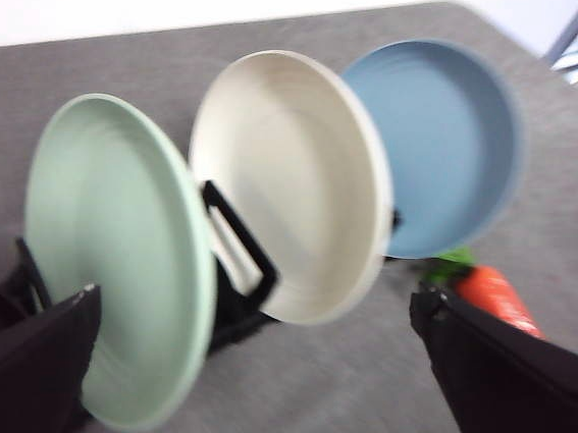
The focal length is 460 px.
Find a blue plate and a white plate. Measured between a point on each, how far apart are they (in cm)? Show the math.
Blue plate: at (440, 108), depth ≈ 43.5 cm
White plate: at (286, 141), depth ≈ 36.6 cm
Difference in the image plane ≈ 15.3 cm
Depth difference = 43.5 - 36.6 = 6.9 cm
Distance = √(difference in the image plane² + depth difference²) = √(15.3² + 6.9²) = 16.8 cm
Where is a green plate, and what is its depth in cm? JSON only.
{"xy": [116, 217], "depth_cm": 31.1}
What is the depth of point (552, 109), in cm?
77.7
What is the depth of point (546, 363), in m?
0.087
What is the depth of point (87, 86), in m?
0.553
